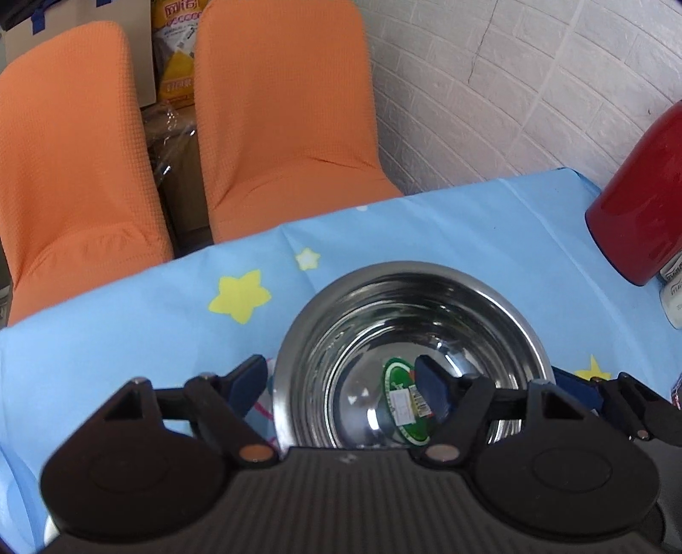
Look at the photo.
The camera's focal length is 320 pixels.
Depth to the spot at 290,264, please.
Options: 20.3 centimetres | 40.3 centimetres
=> 20.3 centimetres
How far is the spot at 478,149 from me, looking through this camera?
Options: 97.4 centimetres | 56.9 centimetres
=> 56.9 centimetres
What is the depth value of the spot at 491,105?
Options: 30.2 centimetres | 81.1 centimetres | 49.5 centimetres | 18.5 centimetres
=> 49.5 centimetres
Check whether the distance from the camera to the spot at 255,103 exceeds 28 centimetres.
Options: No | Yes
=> Yes
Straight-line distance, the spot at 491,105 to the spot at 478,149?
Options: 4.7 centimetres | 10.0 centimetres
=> 10.0 centimetres
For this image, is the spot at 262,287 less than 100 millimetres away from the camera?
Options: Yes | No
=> No
